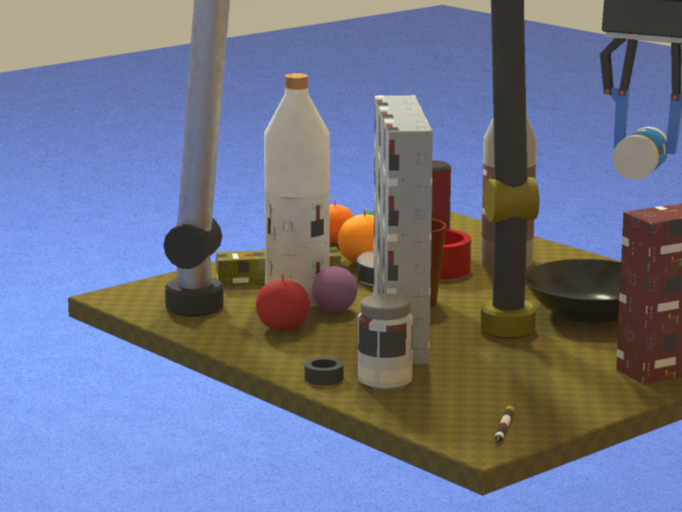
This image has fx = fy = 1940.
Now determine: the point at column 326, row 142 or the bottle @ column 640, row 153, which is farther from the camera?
the point at column 326, row 142
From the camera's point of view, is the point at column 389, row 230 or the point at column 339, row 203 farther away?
the point at column 339, row 203
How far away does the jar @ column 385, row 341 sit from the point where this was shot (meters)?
~2.31 meters
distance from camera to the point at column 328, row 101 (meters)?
~6.92 meters
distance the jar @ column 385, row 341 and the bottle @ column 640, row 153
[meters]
~0.50 meters
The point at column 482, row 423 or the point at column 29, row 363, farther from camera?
the point at column 29, row 363
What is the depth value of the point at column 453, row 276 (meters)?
~2.76 meters
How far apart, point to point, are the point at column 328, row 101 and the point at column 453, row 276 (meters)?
~4.20 meters
